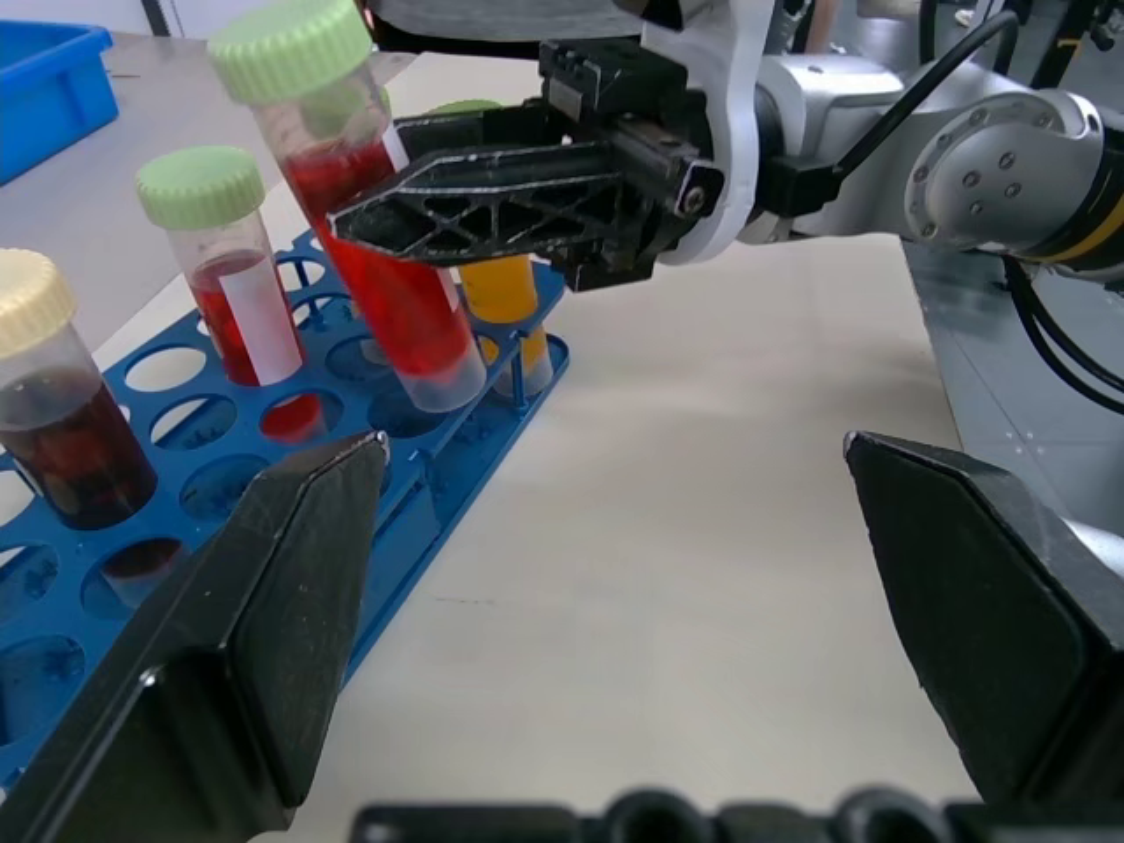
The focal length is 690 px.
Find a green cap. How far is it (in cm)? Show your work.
Position in the image: (197, 188)
Opposite edges: (140, 203), (259, 173)
Apparent span = √((259 − 140)² + (203 − 173)²) = 123 px
Physical span ≈ 3.4 cm
Depth = focal length × physical span ÷ apparent span = 690 × 3.4 ÷ 123 = 19.1 cm
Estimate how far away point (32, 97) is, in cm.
47.6
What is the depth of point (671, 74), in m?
0.183
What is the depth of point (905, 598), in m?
0.086
